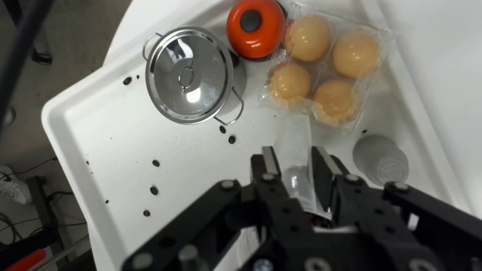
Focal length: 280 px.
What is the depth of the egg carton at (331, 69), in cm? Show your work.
Actual size ≈ 10.7 cm
Edges: (275, 49), (375, 86)
Apparent size = sqrt((375 - 275)^2 + (86 - 49)^2) = 107 px
Distance = focal length * actual size / apparent size = 280 * 10.7 / 107 = 28.0 cm
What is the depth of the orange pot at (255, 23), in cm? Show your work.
Actual size ≈ 6.0 cm
Edges: (226, 29), (281, 29)
Apparent size = 281 - 226 = 55 px
Distance = focal length * actual size / apparent size = 280 * 6.0 / 55 = 30.5 cm
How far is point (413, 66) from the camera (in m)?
0.29
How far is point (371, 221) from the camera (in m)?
0.09
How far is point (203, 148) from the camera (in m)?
0.36
